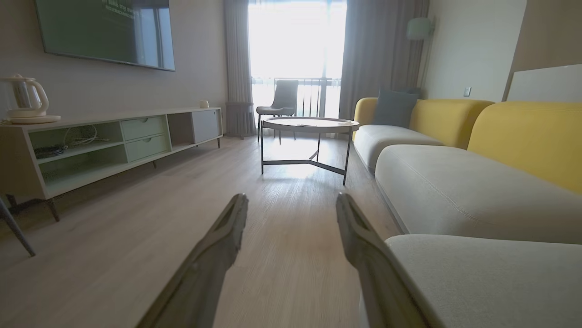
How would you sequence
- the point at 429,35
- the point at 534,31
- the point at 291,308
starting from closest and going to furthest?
the point at 291,308
the point at 534,31
the point at 429,35

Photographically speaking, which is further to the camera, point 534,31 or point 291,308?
point 534,31

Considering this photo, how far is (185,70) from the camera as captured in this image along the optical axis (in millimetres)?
2707

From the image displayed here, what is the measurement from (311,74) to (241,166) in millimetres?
2340

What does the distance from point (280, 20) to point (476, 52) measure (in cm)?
270.5

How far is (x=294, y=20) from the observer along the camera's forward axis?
353.6 cm

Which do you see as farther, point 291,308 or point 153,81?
point 153,81

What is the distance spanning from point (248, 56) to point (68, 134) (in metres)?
2.702

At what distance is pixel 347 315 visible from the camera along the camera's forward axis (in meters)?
0.676

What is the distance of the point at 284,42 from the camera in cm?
362.8

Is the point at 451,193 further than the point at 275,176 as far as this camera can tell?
No

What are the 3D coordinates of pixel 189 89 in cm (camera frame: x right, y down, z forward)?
(-125.8, -90.1, 278.6)

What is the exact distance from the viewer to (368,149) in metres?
1.990

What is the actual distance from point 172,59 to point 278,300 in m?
2.623

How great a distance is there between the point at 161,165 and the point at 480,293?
7.902 feet

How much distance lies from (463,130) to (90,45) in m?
2.798

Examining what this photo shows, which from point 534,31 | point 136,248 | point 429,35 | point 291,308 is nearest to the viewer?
point 291,308

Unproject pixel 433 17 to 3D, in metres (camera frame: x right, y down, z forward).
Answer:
(2.015, -2.025, 3.090)

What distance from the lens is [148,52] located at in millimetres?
2112

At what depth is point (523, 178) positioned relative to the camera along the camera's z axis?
31.43 inches

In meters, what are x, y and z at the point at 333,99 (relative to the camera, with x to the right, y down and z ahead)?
(0.732, -1.070, 3.857)

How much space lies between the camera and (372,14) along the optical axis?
132.60 inches

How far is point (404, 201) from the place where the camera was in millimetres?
1035
